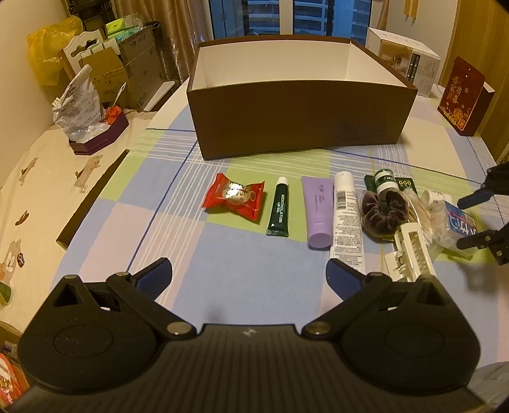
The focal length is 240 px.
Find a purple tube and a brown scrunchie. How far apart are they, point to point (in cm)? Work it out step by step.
Purple tube: at (317, 211), depth ≈ 26.3 cm
Brown scrunchie: at (383, 211), depth ≈ 25.1 cm
Difference in the image plane ≈ 8.3 cm
Depth difference = 26.3 - 25.1 = 1.2 cm
Total distance = √(difference in the image plane² + depth difference²) = √(8.3² + 1.2²) = 8.4 cm
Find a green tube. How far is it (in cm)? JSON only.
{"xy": [279, 207], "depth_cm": 28.3}
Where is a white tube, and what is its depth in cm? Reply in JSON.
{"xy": [346, 219], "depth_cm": 25.9}
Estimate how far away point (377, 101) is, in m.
0.300
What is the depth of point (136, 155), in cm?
36.7
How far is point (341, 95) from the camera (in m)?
0.293
